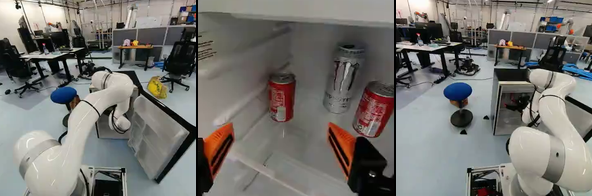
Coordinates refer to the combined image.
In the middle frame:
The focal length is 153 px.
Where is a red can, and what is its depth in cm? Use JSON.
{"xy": [283, 97], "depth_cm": 30.5}
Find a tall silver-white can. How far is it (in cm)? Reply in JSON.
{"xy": [344, 78], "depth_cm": 31.0}
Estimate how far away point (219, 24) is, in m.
0.195
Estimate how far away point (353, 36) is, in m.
0.329
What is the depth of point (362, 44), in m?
0.328
